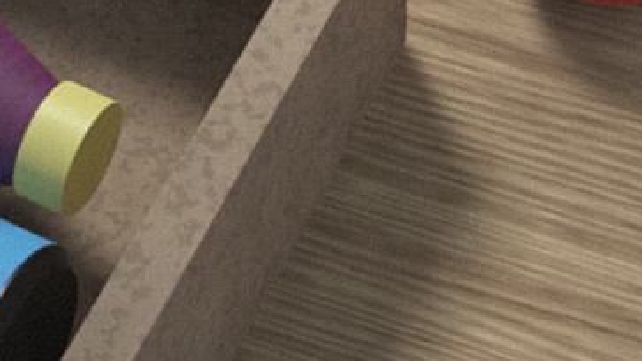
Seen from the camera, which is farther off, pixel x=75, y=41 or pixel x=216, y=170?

pixel x=75, y=41

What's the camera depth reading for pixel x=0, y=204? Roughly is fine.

~50 cm

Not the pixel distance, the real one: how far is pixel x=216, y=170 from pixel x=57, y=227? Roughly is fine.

~9 cm

